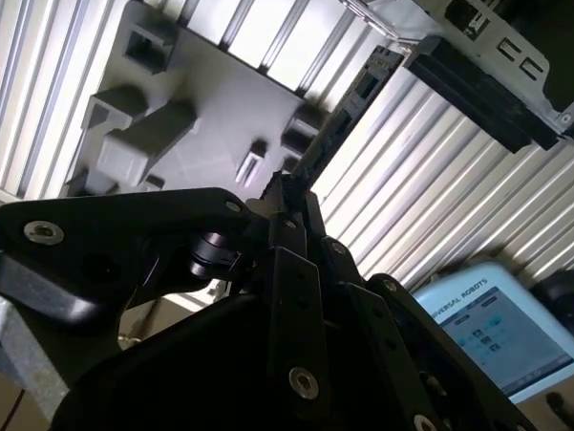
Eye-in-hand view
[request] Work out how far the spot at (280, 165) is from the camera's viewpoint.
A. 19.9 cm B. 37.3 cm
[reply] B.
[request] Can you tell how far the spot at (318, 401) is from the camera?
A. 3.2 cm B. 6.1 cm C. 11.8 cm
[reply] B.
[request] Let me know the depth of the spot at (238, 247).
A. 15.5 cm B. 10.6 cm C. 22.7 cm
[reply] B.
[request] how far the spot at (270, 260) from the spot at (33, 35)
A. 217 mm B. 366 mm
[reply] B.
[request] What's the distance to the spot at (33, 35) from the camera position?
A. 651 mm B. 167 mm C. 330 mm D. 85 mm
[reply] C.
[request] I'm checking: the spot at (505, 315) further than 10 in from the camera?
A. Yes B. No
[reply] A.
